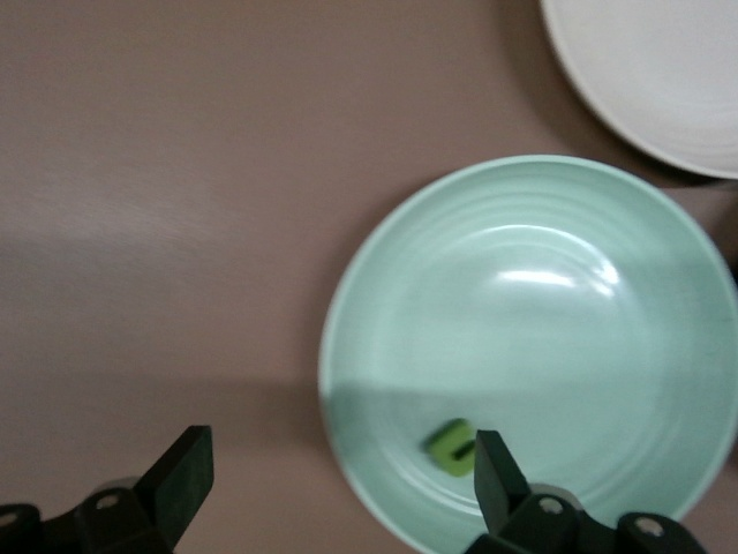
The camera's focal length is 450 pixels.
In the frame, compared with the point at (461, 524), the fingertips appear higher.
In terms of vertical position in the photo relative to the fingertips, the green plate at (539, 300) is further up.
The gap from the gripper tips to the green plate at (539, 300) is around 12.4 centimetres.
